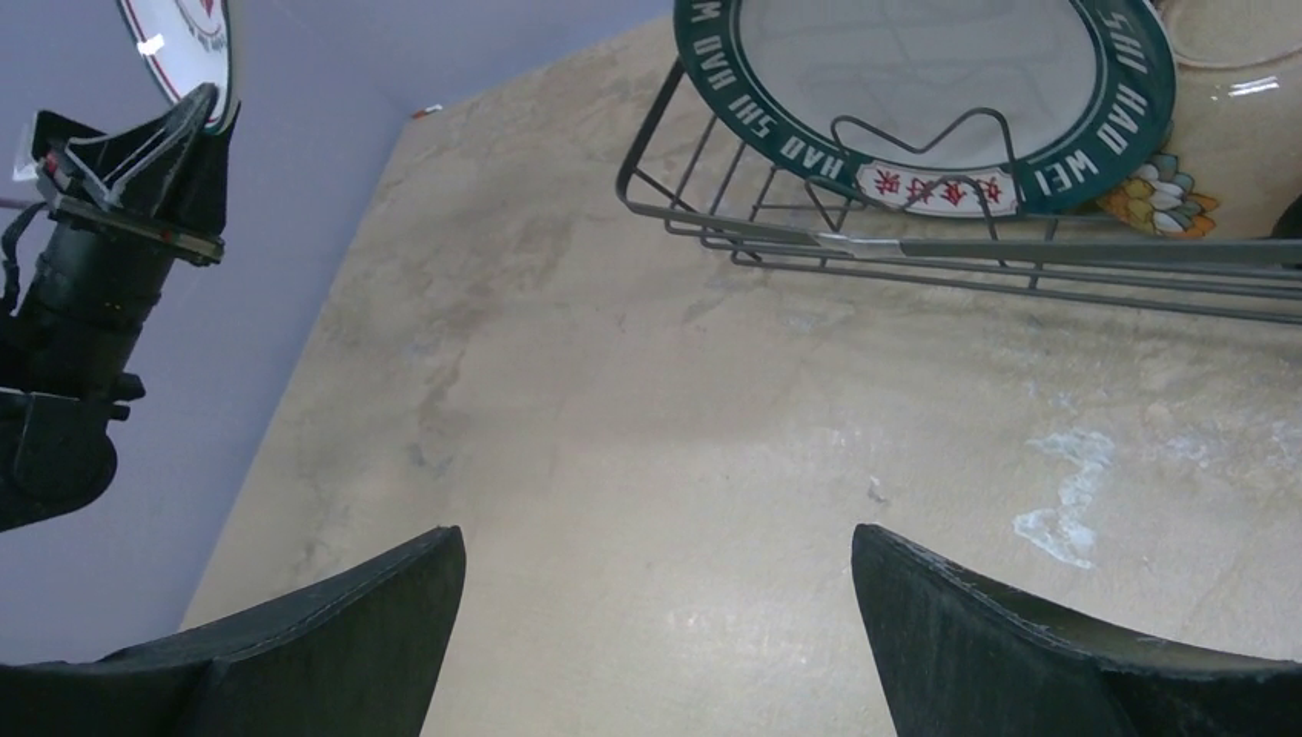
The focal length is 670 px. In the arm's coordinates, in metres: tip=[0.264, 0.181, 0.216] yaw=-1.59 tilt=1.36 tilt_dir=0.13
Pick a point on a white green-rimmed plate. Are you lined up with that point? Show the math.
White green-rimmed plate: at (897, 62)
Going straight down, the gripper lands at: (921, 667)
Offset right in the picture ≈ 0.074 m, ignoring height (the point only appears left of the landing spot because of the viewpoint)
Offset up in the picture ≈ 0.216 m
Picture right, in the arm's axes = (cos(yaw), sin(yaw)) = (cos(-1.59), sin(-1.59)) = (-0.019, -1.000)
Picture up, in the arm's axes = (-sin(yaw), cos(yaw)) = (1.000, -0.019)
Move = offset right × picture right + offset up × picture up = 0.074 × (-0.019, -1.000) + 0.216 × (1.000, -0.019) = (0.215, -0.078) m
New position = tip + move = (0.264, 0.181) + (0.215, -0.078) = (0.479, 0.103) m
Distance to move = √(0.215² + (-0.078)²) = 0.229 m
Lined up (within 0.02 m)? 0.229 ≥ 0.02, so no
